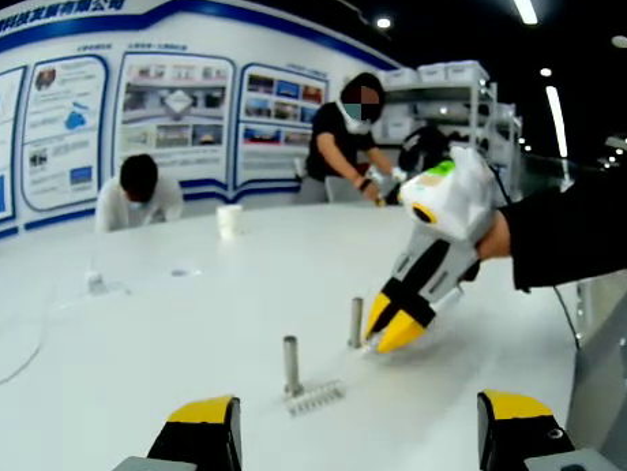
depth reading for pixel [552, 108] (millimeters): 2767
farthest of pixel [191, 295] and pixel [559, 418]: pixel [191, 295]
which farther pixel [341, 283] or pixel [199, 134]: pixel [199, 134]
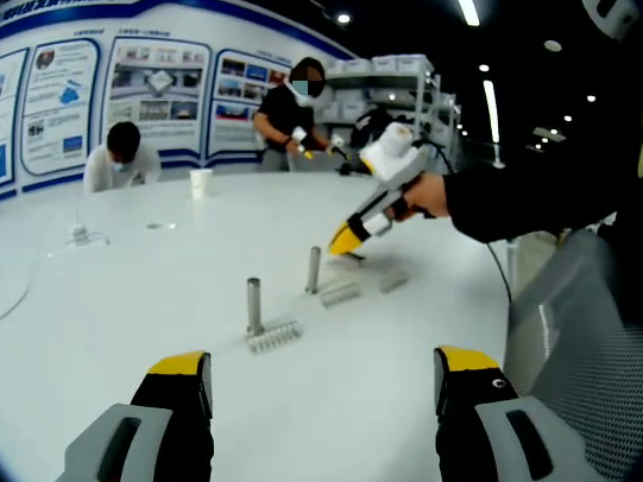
depth reading for pixel [396, 230] (millimeters): 586
farthest of pixel [289, 223] and pixel [462, 311]: pixel [289, 223]
which farther pixel [145, 407] or pixel [408, 268]: pixel [408, 268]
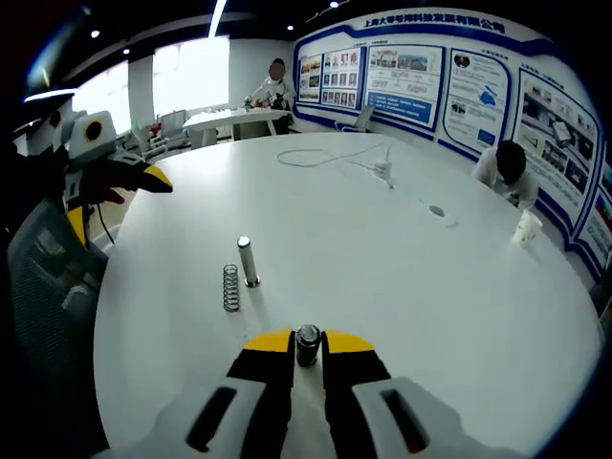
depth reading for pixel [231, 165] (millimeters): 473
farthest of pixel [176, 133] and pixel [390, 111]: pixel [176, 133]
which farther pixel [338, 239] or pixel [423, 136]: pixel [423, 136]
